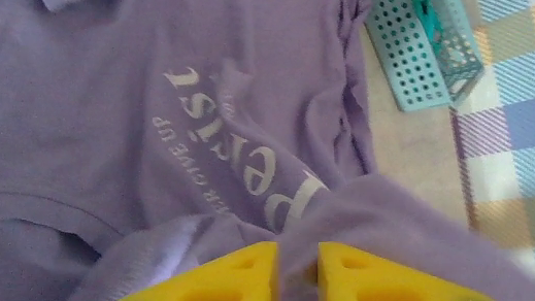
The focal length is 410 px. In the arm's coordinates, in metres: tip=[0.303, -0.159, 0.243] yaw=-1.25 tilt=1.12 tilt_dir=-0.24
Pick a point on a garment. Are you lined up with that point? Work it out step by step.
Garment: pixel (151, 88)
Where the gripper would land if lowered vertically: (16, 277)
Error right in the image ≈ 0.055 m
Error up in the image ≈ 0.134 m
Image right, in the arm's axes = (cos(yaw), sin(yaw)) = (cos(-1.25), sin(-1.25)) = (0.315, -0.949)
Image up, in the arm's axes = (-sin(yaw), cos(yaw)) = (0.949, 0.315)
Move = error right × image right + error up × image up = 0.055 × (0.315, -0.949) + 0.134 × (0.949, 0.315) = (0.144, -0.010) m
New position = tip + move = (0.303, -0.159) + (0.144, -0.010) = (0.447, -0.169) m
Distance to move = √(0.144² + (-0.010)²) = 0.144 m
Lined up (within 0.02 m)? 0.144 ≥ 0.02, so no
